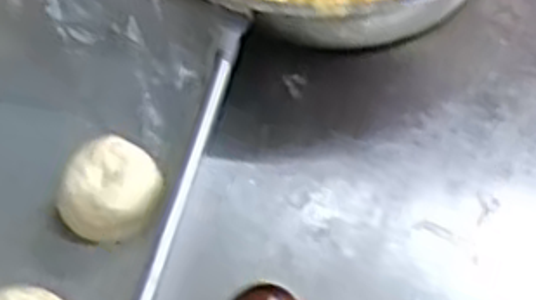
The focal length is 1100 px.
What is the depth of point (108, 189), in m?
0.582
